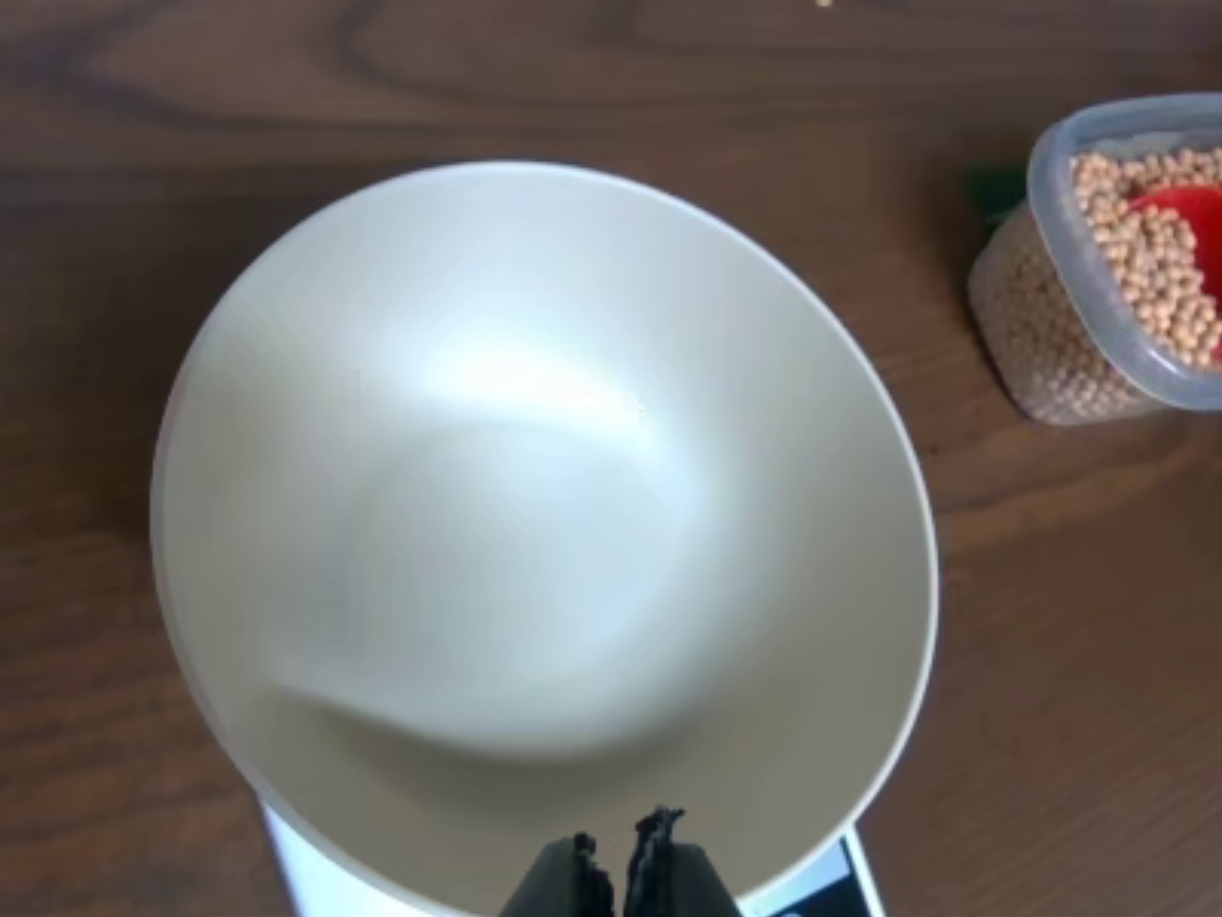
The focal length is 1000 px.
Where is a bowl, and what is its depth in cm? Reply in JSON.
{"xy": [542, 518], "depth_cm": 27.4}
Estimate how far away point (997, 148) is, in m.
0.440
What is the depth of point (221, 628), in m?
0.191
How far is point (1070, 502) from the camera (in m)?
0.392
